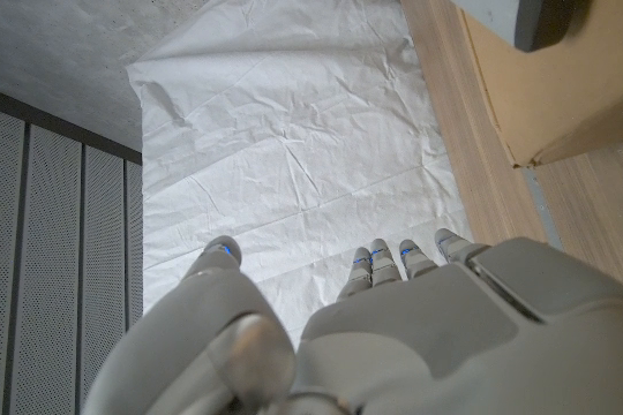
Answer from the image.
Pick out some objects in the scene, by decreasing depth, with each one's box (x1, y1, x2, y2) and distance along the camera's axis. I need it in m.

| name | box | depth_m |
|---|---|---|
| gray metal object | [80, 148, 126, 405] | 1.187 |
| gray metal object | [10, 127, 82, 414] | 0.957 |
| white fabric sheet | [128, 0, 470, 341] | 0.629 |
| gray metal object | [519, 167, 564, 251] | 0.255 |

